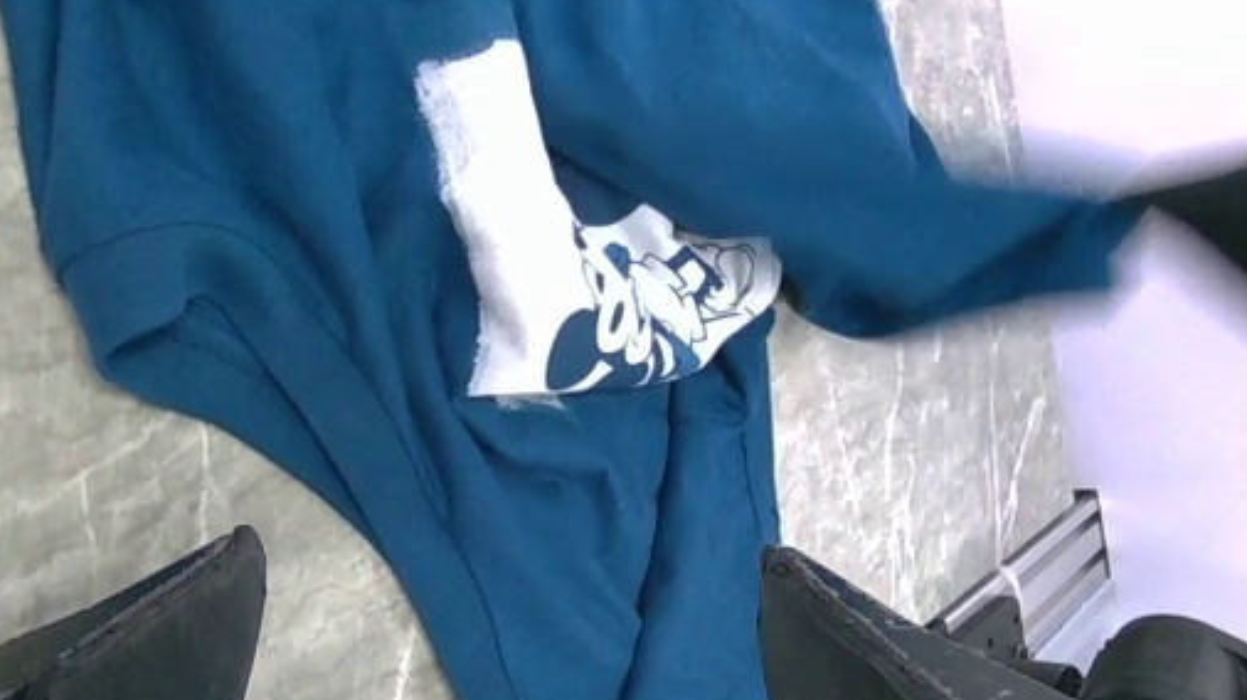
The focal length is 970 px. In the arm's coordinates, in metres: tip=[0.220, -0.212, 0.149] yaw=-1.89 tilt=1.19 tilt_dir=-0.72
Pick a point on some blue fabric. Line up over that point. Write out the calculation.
Blue fabric: pixel (223, 16)
Where the gripper would land: (152, 566)
Gap right in the picture ≈ -0.006 m (measured in the arm's xy plane; from this camera angle, the point appears right of the landing spot)
Gap up in the picture ≈ 0.136 m
Picture right, in the arm's axes = (cos(yaw), sin(yaw)) = (cos(-1.89), sin(-1.89)) = (-0.314, -0.949)
Picture up, in the arm's axes = (-sin(yaw), cos(yaw)) = (0.949, -0.314)
Move = gap right · picture right + gap up · picture up = -0.006 · (-0.314, -0.949) + 0.136 · (0.949, -0.314) = (0.131, -0.037) m
New position = tip + move = (0.220, -0.212) + (0.131, -0.037) = (0.351, -0.249) m
Distance to move = √(0.131² + (-0.037)²) = 0.136 m
Lined up to begin with (within 0.02 m)? 0.136 ≥ 0.02, so no
